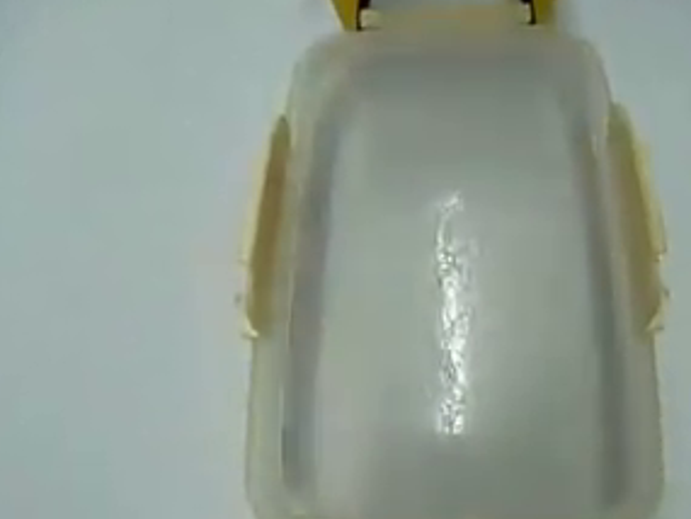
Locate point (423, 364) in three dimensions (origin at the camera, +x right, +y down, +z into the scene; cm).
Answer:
(2.1, 2.9, 13.7)

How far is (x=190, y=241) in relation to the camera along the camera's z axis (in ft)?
0.642

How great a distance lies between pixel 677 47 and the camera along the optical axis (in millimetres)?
187

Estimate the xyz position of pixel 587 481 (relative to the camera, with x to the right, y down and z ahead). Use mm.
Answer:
(61, 57, 113)

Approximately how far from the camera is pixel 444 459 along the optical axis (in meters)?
0.125

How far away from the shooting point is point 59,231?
22.2cm

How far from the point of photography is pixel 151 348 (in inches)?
7.11

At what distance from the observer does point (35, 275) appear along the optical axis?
0.708 feet

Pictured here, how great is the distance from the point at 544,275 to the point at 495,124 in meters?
0.057

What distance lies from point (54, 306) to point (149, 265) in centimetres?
5.5

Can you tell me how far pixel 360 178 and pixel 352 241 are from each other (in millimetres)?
23

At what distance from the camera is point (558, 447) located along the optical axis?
4.65 inches

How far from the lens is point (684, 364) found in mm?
132

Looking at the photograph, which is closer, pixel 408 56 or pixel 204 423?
pixel 204 423

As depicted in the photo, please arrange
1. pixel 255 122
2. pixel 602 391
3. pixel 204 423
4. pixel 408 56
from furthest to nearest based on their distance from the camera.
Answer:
1. pixel 255 122
2. pixel 408 56
3. pixel 204 423
4. pixel 602 391

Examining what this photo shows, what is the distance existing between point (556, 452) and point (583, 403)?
15 mm

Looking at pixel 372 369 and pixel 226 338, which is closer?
pixel 372 369

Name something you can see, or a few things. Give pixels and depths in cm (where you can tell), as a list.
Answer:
- clear rectangular plastic food container (457, 306)
- round white table (25, 287): 21.5 cm
